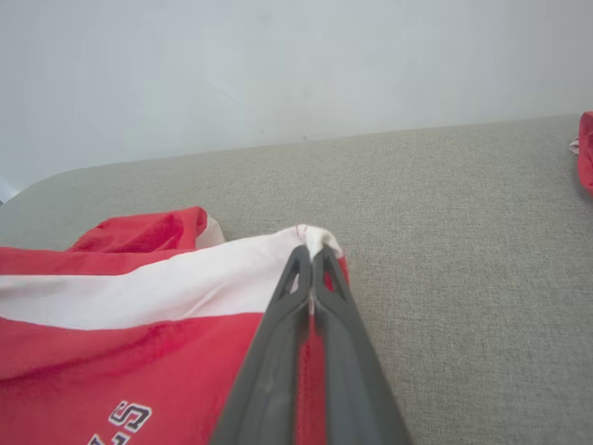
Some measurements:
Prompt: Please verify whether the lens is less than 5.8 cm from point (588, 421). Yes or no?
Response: No.

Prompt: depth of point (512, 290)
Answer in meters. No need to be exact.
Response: 0.15 m.

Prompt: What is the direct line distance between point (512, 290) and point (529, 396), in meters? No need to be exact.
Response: 0.05 m.

